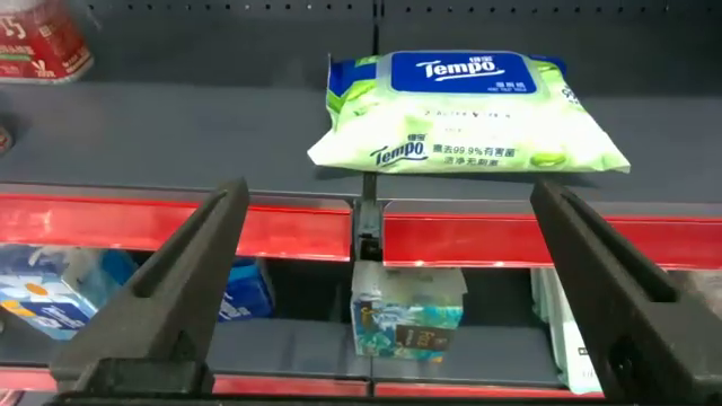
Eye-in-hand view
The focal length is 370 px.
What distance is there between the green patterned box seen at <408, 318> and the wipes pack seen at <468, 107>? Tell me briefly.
About 30.2 centimeters, straight-line.
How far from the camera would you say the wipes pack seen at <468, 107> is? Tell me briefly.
Roughly 23.4 centimeters.
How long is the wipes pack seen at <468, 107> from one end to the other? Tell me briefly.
close to 17.3 centimeters
